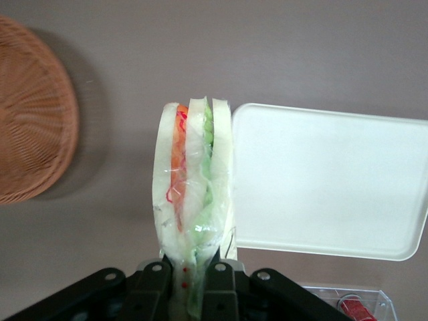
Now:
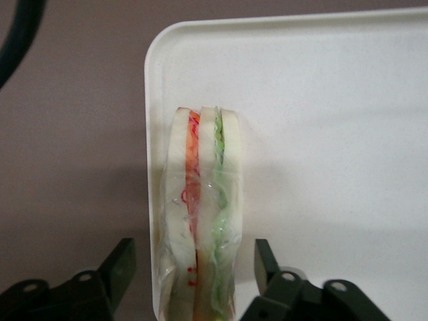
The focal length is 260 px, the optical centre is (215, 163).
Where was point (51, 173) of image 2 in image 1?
hidden
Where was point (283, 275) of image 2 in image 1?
on the gripper
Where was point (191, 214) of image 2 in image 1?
moved
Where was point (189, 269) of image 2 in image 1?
moved
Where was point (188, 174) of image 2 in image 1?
moved
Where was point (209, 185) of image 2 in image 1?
moved
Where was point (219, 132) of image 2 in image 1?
moved
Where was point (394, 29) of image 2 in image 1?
[339, 118]
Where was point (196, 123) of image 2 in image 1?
moved
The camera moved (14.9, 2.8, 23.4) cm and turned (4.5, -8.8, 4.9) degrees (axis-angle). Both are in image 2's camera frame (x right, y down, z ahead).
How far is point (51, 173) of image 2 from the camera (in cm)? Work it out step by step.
Match in image 1: hidden, so can't triangulate
Depth ≈ 23.9 cm
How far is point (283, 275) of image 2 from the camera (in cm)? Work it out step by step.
Match in image 1: it moves with the camera, so can't triangulate
Depth ≈ 11.0 cm
